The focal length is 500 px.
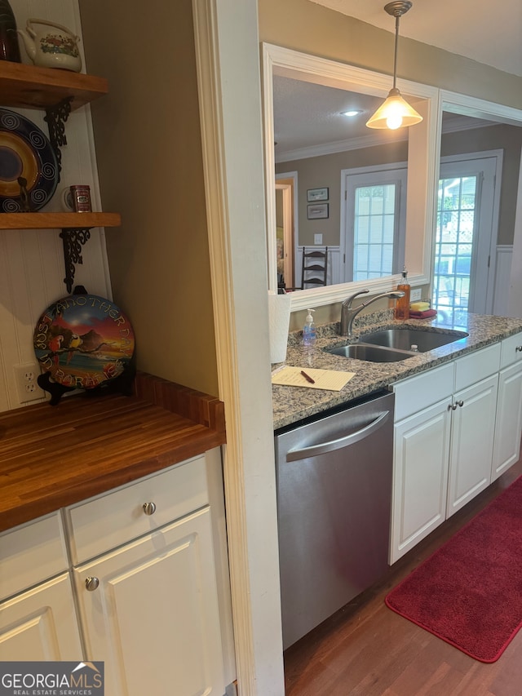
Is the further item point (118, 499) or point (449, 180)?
point (449, 180)

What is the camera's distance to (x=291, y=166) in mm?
6383

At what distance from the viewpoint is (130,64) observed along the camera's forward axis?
4.28ft

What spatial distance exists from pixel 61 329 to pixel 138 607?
767 mm

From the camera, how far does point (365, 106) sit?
12.7 feet

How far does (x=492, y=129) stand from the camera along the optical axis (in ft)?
14.3

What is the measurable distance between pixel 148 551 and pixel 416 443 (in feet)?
3.86

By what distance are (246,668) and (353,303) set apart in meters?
1.75

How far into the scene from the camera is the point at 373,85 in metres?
2.34

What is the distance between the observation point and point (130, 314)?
156cm

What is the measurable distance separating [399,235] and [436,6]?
3.43 meters

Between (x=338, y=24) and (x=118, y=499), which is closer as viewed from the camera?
(x=118, y=499)

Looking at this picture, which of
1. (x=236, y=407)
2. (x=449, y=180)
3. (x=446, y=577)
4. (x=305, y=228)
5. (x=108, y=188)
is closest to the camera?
(x=236, y=407)

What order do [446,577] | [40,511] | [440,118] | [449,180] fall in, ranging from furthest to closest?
[449,180]
[440,118]
[446,577]
[40,511]

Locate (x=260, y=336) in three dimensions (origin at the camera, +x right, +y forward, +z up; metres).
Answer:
(0.00, 1.25, 0.03)

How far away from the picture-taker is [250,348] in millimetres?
1229

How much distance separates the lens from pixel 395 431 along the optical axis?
72.1 inches

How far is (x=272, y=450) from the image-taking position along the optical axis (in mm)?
1349

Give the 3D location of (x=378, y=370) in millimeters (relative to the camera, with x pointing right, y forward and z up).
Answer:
(441, 1854, -82)

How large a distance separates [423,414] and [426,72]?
1.85m

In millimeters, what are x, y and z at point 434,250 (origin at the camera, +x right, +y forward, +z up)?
(1033, 2949, 583)

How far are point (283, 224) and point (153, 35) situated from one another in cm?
605

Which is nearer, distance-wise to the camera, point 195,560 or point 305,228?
point 195,560
